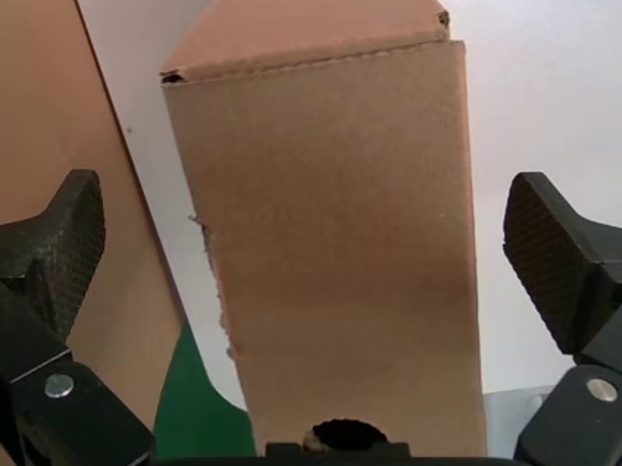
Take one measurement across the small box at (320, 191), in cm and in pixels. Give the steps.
Physical size: about 5.1 cm
Opposite edges: (192, 198), (470, 183)
Size in pixels = sqrt((470 - 192)^2 + (198 - 183)^2) = 278 px
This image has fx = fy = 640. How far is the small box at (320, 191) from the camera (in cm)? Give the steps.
Distance = focal length * physical size / size in pixels = 640 * 5.1 / 278 = 11.7 cm
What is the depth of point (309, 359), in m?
0.135
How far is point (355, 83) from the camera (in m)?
0.107
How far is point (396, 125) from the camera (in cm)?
11.0
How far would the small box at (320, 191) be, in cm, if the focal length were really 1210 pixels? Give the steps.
Distance = focal length * physical size / size in pixels = 1210 * 5.1 / 278 = 22.2 cm
